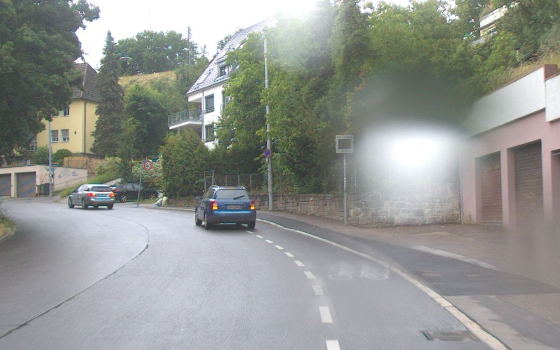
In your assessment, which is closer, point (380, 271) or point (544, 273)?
point (544, 273)

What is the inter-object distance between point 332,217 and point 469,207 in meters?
5.95

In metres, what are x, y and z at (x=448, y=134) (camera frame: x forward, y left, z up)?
(25.80, -6.01, 1.37)

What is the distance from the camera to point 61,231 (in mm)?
27506

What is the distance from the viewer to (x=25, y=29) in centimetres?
2681

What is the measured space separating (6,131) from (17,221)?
6.07 metres

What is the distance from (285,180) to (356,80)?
46.0ft

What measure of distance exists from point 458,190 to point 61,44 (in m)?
14.5

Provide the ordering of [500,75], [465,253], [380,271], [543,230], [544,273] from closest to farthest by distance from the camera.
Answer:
1. [544,273]
2. [380,271]
3. [465,253]
4. [543,230]
5. [500,75]

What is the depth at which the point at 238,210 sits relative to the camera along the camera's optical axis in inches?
972

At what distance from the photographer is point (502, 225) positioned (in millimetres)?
21655

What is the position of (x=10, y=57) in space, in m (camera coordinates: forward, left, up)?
(22.94, 8.08, 3.38)

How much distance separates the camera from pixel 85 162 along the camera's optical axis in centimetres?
7899

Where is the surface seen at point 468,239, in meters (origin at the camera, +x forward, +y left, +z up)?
(18.57, -4.83, -1.57)

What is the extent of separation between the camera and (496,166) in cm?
2294

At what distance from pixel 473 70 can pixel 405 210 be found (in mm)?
5264

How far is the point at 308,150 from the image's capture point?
100 ft

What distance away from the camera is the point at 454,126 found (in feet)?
84.2

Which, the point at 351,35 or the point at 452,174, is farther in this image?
the point at 351,35

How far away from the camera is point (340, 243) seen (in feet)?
62.4

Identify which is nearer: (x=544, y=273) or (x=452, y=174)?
(x=544, y=273)

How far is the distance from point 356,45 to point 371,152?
4339 mm

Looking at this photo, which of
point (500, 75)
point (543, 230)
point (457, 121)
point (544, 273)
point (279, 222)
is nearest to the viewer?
point (544, 273)
